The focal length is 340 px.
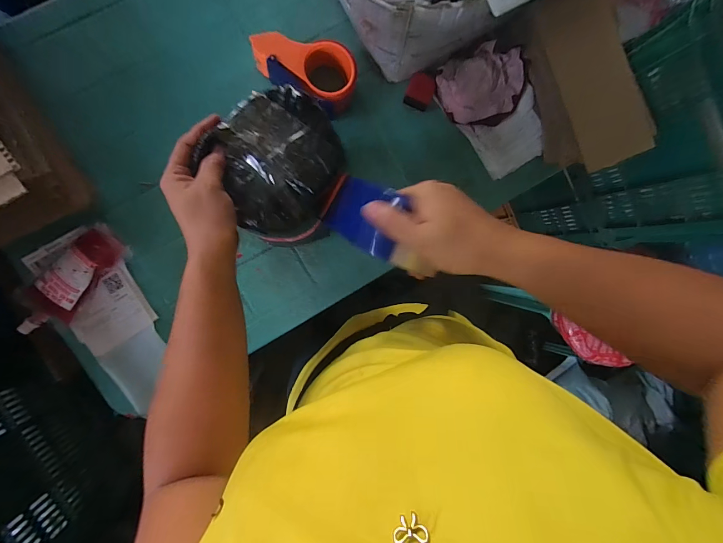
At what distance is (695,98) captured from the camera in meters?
0.491

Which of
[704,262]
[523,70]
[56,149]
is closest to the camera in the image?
[56,149]

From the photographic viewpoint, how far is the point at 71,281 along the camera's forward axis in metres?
0.490

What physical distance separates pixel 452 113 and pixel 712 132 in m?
0.367

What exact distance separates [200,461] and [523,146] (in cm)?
62.6

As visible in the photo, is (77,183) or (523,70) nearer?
(77,183)

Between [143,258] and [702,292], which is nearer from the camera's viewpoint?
[702,292]

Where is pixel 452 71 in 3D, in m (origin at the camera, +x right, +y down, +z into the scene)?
(0.148, -0.327, 0.550)

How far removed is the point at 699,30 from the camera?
0.442m

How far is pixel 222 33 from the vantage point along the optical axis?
1.806 feet

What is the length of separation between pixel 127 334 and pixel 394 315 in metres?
0.425

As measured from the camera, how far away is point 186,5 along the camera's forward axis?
532mm

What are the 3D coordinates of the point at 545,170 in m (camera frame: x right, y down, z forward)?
(0.322, -0.177, 0.589)

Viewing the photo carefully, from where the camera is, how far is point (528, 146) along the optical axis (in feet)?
1.879

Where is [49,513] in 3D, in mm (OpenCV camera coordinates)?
(-503, 390, 541)

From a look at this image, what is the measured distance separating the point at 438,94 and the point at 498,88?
0.101m

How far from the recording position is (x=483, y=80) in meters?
0.551

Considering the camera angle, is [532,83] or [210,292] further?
[532,83]

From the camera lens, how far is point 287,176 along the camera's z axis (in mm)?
332

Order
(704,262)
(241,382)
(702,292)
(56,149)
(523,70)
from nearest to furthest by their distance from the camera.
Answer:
(702,292) < (241,382) < (56,149) < (523,70) < (704,262)

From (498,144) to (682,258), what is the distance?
0.903 meters

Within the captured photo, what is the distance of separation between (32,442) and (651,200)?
1171 millimetres

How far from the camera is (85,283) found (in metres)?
0.495
